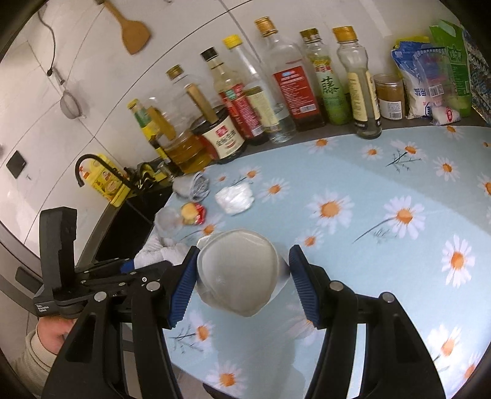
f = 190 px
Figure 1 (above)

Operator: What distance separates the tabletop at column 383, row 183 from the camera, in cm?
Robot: The tabletop at column 383, row 183 sits about 21.0 centimetres away.
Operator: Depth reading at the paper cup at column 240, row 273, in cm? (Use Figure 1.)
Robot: The paper cup at column 240, row 273 sits about 10.2 centimetres away.
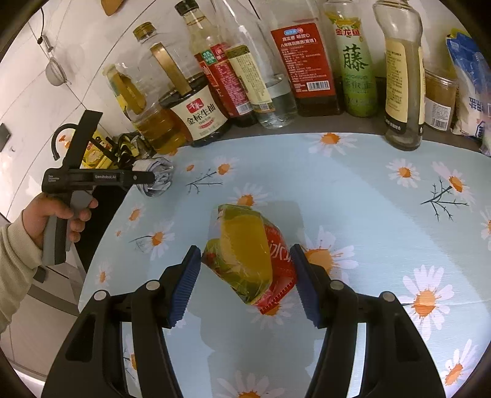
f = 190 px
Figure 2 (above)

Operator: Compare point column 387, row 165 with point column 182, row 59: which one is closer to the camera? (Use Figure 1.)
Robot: Closer: point column 387, row 165
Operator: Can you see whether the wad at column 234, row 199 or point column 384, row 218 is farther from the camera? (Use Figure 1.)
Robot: The wad at column 234, row 199, I'd say.
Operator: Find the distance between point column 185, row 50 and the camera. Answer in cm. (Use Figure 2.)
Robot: I'd say 22.2 centimetres.
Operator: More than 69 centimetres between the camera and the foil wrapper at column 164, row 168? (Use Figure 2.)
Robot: Nope
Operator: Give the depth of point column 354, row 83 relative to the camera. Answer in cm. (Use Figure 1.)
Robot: Its depth is about 20.9 centimetres.
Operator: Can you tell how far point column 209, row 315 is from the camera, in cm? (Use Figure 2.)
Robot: Its depth is about 14.9 centimetres.
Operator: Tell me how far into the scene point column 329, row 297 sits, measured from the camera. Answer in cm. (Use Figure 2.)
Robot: The depth is 6.9 centimetres.
